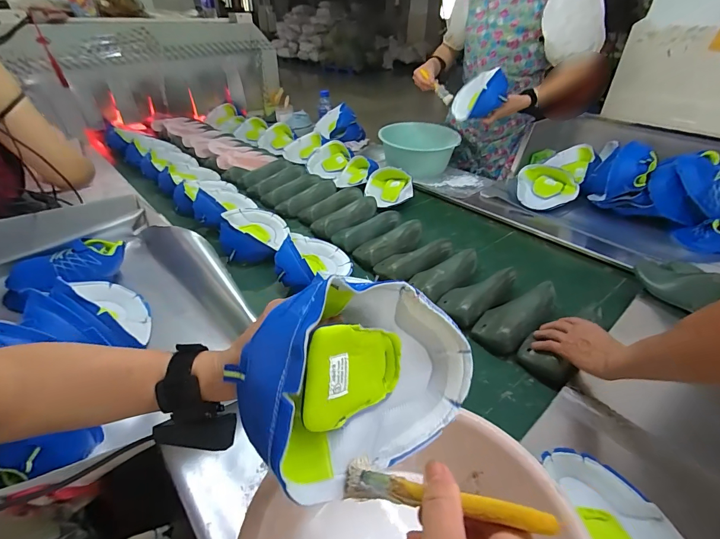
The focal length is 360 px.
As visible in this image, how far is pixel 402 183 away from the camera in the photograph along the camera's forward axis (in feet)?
4.145

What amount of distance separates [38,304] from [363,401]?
57.1 cm

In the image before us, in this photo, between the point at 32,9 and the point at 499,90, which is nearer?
the point at 499,90

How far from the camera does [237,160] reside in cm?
142.0

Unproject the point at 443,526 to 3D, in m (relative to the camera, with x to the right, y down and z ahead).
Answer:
(0.048, 0.148, 0.210)

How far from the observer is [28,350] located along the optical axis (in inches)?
12.28

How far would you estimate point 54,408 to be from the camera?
0.979ft

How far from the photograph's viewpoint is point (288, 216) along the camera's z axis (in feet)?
3.827

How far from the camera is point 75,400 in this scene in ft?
0.993

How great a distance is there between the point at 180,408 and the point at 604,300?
0.896 meters

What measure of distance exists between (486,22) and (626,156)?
2.151 feet

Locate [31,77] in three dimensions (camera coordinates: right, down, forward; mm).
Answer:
(-1379, -807, 1531)

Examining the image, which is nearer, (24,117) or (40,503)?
(40,503)

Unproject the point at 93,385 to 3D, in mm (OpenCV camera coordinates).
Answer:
(-224, 98, 307)

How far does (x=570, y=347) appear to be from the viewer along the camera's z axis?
603 millimetres

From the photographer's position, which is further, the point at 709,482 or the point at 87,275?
the point at 87,275

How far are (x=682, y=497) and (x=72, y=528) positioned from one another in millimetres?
759

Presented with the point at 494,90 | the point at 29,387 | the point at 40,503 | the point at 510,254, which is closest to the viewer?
the point at 29,387

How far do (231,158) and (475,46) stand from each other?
985mm

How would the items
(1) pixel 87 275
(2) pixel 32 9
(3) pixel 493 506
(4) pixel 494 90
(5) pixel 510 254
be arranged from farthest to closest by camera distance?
(2) pixel 32 9
(4) pixel 494 90
(5) pixel 510 254
(1) pixel 87 275
(3) pixel 493 506

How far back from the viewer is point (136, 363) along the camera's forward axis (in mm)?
320

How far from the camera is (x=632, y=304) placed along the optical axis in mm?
809

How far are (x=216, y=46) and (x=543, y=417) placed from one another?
2.276 metres
